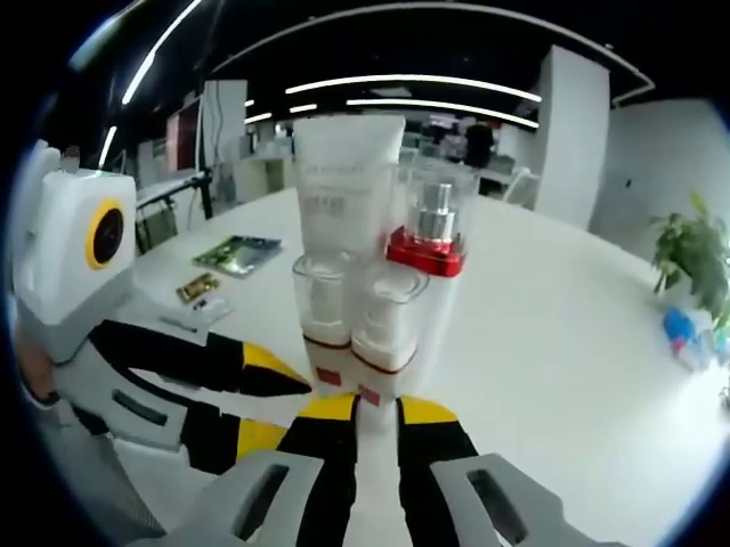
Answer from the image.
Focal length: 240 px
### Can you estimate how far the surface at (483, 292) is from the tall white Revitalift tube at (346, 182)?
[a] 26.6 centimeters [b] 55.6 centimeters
a

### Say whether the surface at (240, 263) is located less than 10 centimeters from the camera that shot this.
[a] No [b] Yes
a

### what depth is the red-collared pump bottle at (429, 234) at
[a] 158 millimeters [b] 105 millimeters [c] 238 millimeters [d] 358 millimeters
b

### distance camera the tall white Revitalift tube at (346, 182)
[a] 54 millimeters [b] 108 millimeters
b

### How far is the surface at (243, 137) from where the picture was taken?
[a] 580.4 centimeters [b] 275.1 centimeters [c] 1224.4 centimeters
b

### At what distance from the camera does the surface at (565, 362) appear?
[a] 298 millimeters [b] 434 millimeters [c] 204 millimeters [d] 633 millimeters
c

